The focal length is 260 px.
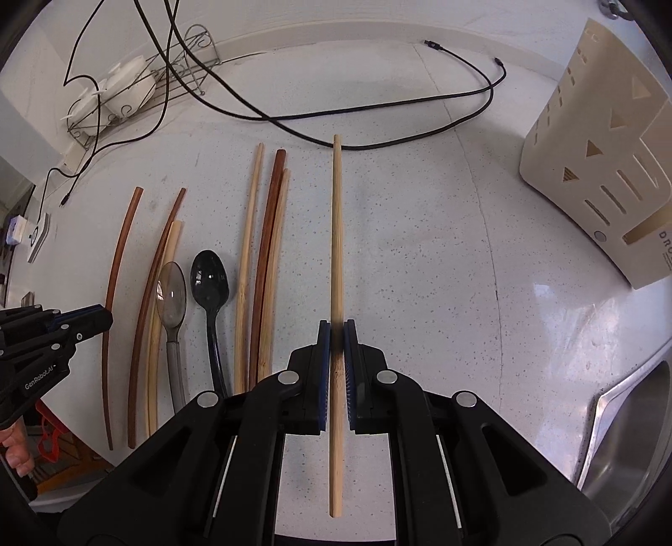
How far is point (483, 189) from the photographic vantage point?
0.180 m

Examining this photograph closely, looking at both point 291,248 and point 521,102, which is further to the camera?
point 521,102

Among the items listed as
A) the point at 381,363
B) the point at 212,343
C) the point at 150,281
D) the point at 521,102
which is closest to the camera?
the point at 381,363

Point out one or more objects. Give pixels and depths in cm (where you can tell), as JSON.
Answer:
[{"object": "steel sink", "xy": [630, 440]}, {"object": "cream utensil holder", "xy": [596, 167]}, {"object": "pale bamboo chopstick", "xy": [337, 234], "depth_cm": 14.1}]

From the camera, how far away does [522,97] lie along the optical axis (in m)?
0.218

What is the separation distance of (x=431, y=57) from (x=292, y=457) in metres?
0.455

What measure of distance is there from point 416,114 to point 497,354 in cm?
21.9

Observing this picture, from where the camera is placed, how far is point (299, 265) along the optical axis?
0.572 ft

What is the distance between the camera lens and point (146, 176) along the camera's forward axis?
0.224 metres

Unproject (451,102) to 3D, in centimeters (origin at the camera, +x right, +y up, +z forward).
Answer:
(12.5, 17.4, 21.5)

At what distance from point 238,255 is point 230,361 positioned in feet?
0.253

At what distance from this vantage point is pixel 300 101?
229mm

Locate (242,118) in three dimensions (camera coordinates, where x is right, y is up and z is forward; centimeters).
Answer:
(-9.6, 15.4, 22.7)

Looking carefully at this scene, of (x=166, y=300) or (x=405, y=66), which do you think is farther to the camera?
(x=405, y=66)

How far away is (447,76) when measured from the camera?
0.760 feet

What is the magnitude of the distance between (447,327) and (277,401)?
12.4cm

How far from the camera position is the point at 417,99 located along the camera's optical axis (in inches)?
8.44

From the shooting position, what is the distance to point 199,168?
0.703 feet
